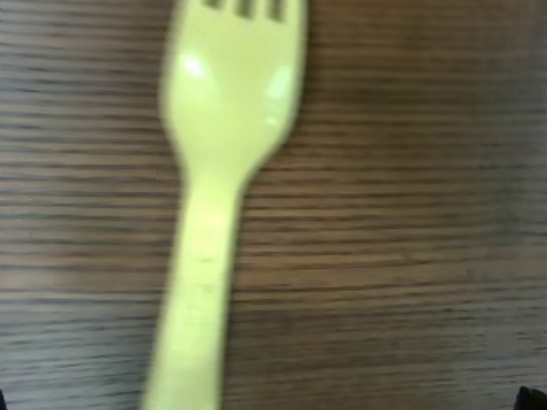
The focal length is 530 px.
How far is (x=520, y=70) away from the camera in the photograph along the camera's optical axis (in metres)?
0.124

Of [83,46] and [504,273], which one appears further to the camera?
[504,273]

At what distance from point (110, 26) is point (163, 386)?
0.087 m

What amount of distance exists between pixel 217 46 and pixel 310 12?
0.87 inches

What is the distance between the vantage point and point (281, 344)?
13.4 cm

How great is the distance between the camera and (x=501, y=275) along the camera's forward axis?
5.38 inches

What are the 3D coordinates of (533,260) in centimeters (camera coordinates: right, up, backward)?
(6.7, -1.5, -13.7)

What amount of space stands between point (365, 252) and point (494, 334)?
0.045 m

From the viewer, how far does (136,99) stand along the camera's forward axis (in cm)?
11.6

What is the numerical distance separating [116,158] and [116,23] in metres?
0.029

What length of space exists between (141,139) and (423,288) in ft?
0.260

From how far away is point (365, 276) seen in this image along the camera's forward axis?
0.132 m

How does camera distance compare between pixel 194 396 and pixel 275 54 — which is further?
pixel 194 396

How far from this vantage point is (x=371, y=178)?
0.126 meters

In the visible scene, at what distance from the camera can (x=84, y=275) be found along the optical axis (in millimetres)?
123

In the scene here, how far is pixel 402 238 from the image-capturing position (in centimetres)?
13.1

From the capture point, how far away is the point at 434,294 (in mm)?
136

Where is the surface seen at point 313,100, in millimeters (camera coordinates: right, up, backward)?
(9, 23, -120)

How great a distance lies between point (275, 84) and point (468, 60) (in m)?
0.046

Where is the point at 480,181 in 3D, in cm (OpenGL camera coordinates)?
(5.0, 0.6, -13.0)

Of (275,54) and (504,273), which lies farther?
(504,273)
